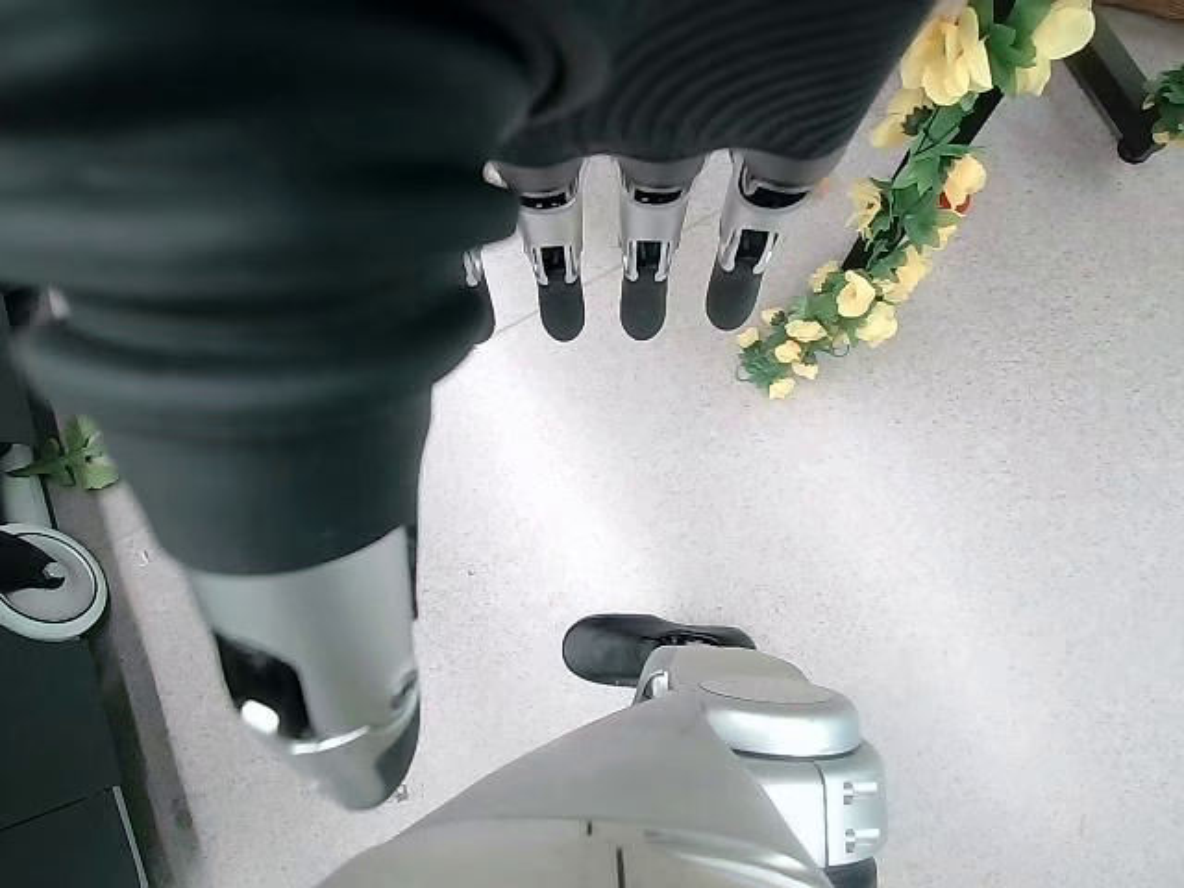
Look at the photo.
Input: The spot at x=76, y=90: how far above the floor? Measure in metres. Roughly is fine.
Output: 0.60 m.
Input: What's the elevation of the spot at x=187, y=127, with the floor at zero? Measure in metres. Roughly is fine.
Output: 0.60 m.
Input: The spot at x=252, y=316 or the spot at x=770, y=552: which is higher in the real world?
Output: The spot at x=252, y=316.
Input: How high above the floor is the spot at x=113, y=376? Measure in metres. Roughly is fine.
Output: 0.59 m.
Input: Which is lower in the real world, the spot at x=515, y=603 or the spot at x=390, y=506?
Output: The spot at x=515, y=603.
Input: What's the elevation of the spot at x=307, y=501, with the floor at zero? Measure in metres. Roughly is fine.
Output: 0.58 m.
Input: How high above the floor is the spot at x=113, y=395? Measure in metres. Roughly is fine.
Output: 0.59 m.
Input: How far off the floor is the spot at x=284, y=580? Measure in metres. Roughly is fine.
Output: 0.57 m.
